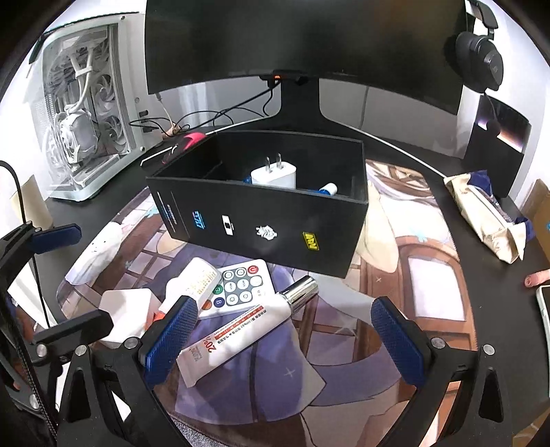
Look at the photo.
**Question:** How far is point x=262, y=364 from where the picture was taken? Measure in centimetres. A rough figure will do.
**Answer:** Roughly 12cm from the viewpoint.

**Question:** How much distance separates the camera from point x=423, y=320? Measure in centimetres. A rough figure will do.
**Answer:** That's 13cm.

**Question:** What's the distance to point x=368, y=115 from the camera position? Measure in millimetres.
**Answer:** 417mm or so.

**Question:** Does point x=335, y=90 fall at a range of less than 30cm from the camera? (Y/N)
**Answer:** N

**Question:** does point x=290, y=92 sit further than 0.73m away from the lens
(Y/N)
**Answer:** N

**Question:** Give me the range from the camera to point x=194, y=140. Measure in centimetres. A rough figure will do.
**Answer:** Estimated at 32cm.

